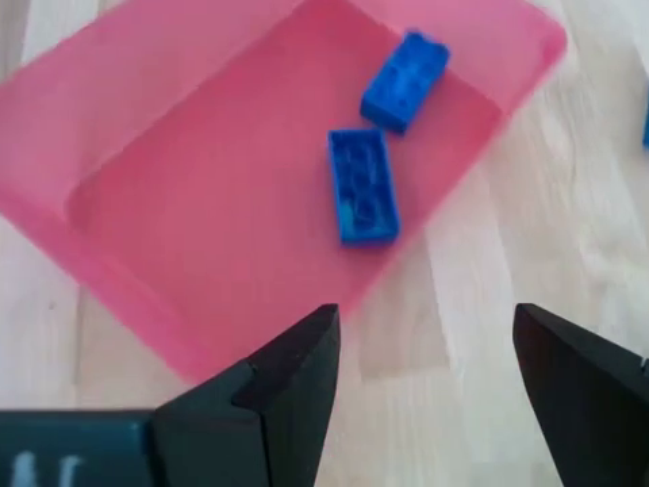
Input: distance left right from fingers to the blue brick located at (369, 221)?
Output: 1.9 cm to the left.
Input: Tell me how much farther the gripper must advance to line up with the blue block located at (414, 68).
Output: 19.9 cm.
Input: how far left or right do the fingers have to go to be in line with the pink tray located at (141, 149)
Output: 15.5 cm to the left.
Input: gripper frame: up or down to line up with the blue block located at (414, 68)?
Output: Up.
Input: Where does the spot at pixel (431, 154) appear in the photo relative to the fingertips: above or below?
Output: Above.
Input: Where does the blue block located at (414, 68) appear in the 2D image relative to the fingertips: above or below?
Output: Above.
